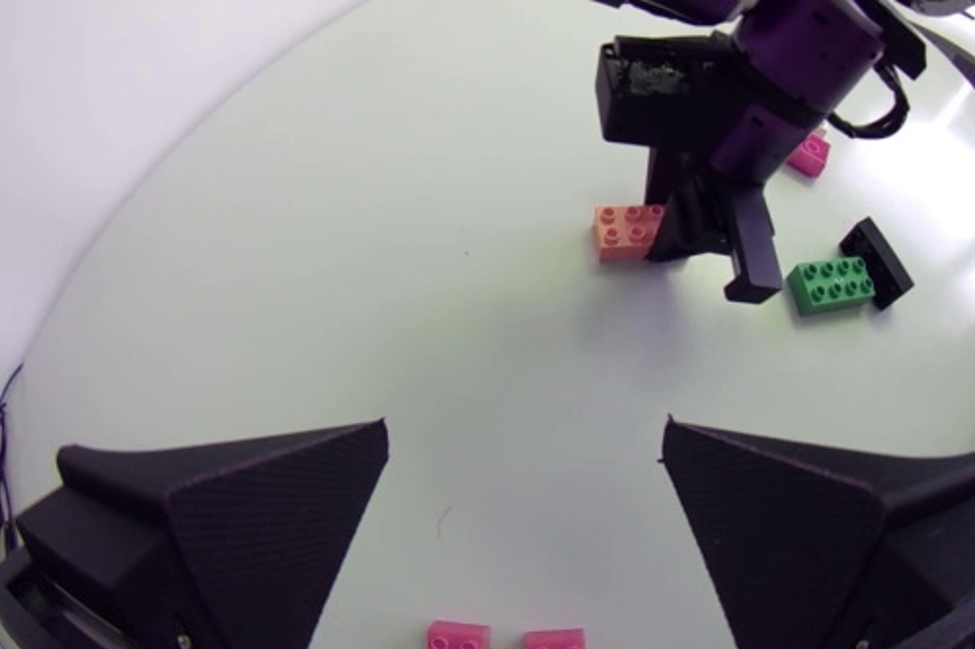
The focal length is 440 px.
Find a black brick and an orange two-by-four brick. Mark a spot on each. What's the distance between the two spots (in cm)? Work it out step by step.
Black brick: pixel (874, 258), depth ≈ 24.1 cm
Orange two-by-four brick: pixel (624, 232), depth ≈ 27.2 cm
Difference in the image plane ≈ 18.8 cm
Depth difference = 27.2 − 24.1 = 3.1 cm
Total distance = √(difference in the image plane² + depth difference²) = √(18.8² + 3.1²) = 19.1 cm
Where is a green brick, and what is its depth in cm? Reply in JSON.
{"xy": [829, 285], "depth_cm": 24.6}
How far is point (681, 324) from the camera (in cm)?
26.6
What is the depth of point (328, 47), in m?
0.443
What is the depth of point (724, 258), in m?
0.281
